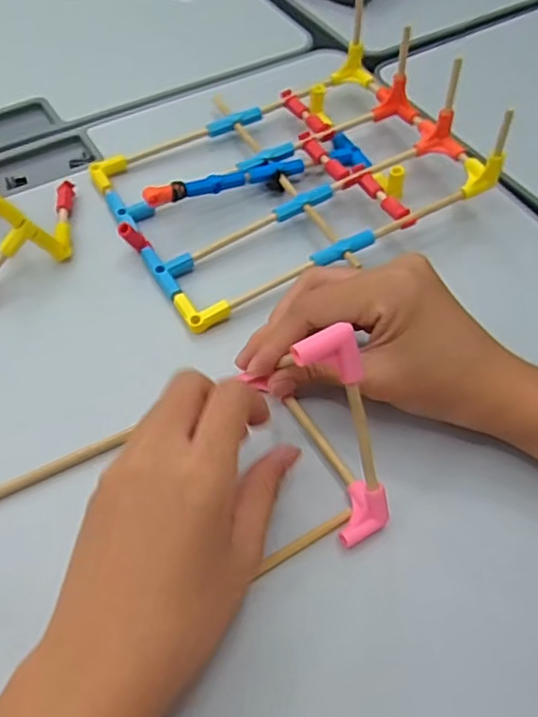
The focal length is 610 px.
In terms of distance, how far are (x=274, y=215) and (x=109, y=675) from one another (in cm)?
28.3

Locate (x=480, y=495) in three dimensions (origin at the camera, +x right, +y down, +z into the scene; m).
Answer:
(0.101, 0.066, 0.288)

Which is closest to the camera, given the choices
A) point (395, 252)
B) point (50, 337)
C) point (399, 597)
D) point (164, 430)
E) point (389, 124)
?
point (164, 430)

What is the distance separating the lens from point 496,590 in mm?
269

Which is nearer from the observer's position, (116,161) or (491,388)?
(491,388)

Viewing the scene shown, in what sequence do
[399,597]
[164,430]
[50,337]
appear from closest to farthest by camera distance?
[164,430] → [399,597] → [50,337]

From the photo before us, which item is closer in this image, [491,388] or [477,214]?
[491,388]

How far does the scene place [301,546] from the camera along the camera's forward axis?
0.281 metres

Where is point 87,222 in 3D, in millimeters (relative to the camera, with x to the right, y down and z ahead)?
(-117, -86, 395)

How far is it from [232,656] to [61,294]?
23.0 centimetres

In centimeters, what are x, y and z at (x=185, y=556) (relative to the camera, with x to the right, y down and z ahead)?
(-2.9, 6.9, 20.5)

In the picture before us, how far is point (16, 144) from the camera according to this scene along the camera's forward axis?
0.446 m

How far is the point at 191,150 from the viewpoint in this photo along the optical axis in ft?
1.449

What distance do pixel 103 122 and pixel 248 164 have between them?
0.124 m

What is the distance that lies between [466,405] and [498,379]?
0.018 m

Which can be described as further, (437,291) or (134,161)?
(134,161)

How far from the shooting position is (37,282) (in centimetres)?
37.1

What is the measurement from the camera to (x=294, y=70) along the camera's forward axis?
525 millimetres

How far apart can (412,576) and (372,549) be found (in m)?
0.021

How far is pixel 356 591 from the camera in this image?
0.271 m

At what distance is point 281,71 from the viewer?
0.531 m

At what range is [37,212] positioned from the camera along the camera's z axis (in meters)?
0.397

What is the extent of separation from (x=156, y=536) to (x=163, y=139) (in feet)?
1.080
